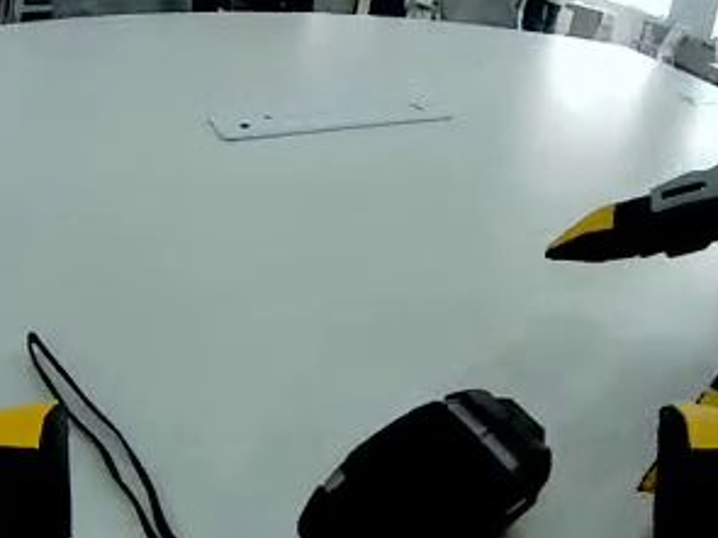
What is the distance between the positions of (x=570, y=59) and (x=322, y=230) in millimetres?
1104

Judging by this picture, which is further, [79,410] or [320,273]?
[320,273]

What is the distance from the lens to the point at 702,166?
641 mm

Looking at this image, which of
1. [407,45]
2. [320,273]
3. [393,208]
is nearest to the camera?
[320,273]

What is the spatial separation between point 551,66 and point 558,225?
76.8cm

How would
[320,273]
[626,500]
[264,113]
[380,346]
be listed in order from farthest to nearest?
[264,113]
[320,273]
[380,346]
[626,500]

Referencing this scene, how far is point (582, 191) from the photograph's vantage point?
19.31 inches

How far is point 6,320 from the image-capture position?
9.36 inches

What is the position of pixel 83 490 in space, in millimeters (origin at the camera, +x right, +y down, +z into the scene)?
(-115, 98, 180)

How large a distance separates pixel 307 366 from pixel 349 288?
7.0 centimetres

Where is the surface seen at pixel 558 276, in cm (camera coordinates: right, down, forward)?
(14.6, 0.9, 36.0)

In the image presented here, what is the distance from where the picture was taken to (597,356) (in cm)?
29.3

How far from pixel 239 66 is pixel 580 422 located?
60.1cm

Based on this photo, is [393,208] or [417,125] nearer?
[393,208]

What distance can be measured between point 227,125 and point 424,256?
0.254 metres

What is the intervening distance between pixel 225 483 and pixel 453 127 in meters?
0.490

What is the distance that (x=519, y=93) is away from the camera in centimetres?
76.6

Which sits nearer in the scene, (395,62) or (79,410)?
(79,410)

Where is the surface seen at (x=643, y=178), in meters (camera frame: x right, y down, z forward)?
(0.349, -0.099, 0.553)

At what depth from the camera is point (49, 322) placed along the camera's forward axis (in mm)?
247

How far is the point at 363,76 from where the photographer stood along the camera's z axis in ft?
2.265

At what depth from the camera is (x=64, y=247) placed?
296 millimetres

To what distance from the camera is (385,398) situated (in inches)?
10.00
